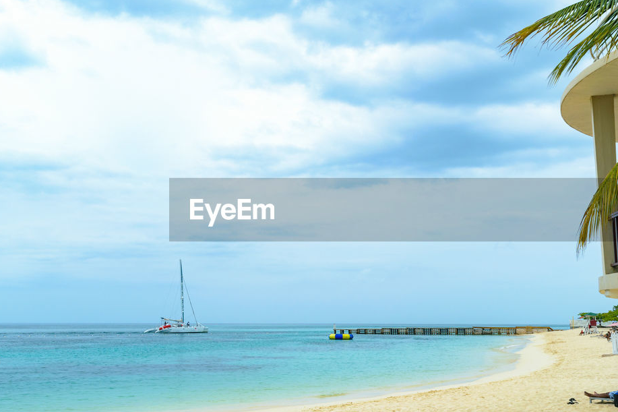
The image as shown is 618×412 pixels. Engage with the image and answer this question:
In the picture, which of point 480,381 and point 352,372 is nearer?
point 480,381

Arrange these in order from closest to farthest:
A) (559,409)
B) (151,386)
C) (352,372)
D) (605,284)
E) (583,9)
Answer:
1. (583,9)
2. (605,284)
3. (559,409)
4. (151,386)
5. (352,372)

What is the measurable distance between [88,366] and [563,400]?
3070 centimetres

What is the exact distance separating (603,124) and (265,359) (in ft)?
110

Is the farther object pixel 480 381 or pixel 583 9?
pixel 480 381

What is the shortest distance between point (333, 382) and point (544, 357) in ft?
43.1

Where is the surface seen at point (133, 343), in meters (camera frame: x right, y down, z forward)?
(-20.85, 16.29, 67.65)

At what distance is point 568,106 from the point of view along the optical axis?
9.14m

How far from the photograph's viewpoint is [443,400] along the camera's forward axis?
13220 millimetres

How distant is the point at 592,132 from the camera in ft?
33.1

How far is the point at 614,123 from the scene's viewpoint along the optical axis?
914cm

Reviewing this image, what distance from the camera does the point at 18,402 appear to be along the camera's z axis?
19.4m

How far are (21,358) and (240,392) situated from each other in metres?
28.6

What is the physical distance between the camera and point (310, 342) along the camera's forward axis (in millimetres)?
65795

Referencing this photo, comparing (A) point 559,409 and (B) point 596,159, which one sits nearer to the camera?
(B) point 596,159

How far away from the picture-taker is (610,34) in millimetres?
4904

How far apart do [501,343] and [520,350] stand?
15584mm

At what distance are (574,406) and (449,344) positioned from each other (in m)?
48.3

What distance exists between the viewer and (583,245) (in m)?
6.64

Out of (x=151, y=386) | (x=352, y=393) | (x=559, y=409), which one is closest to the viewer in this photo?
(x=559, y=409)

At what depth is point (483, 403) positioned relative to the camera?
1212cm

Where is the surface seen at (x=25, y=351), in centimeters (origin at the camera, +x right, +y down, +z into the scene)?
(-2501, 1283, 5016)

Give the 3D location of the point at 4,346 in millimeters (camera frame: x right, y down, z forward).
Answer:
(-31255, 14453, 58345)
